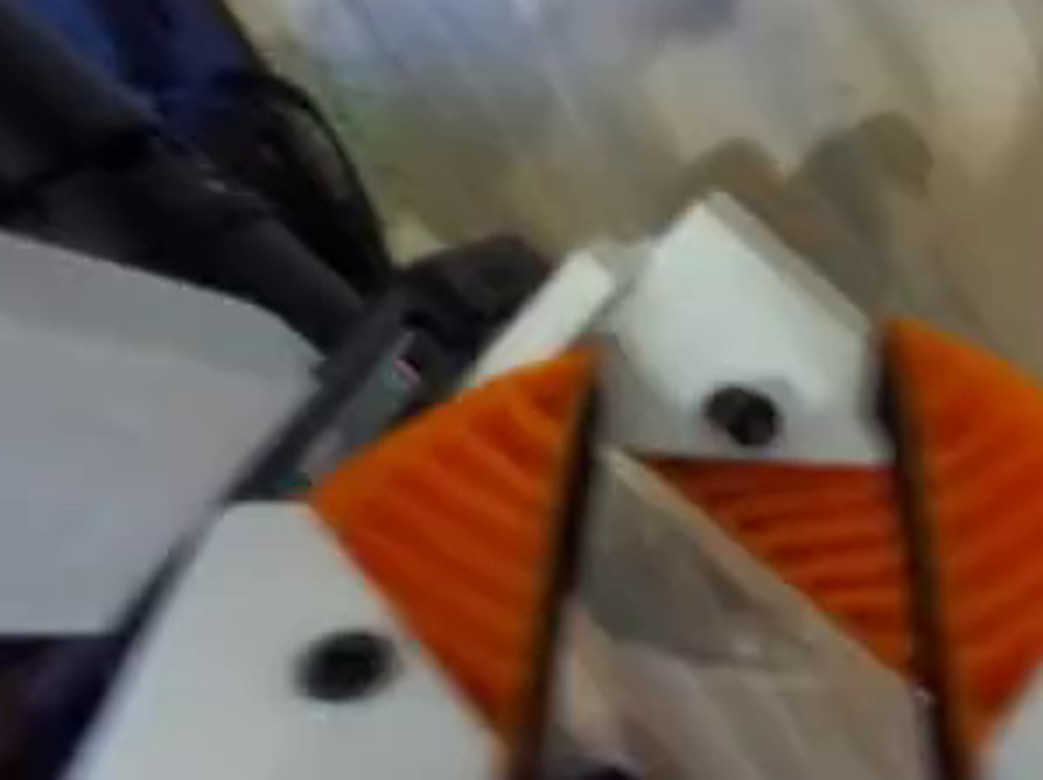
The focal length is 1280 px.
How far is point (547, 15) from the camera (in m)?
0.367
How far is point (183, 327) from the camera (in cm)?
18.8
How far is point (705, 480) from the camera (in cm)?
20.7
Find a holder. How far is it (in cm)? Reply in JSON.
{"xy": [719, 365], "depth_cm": 19.7}
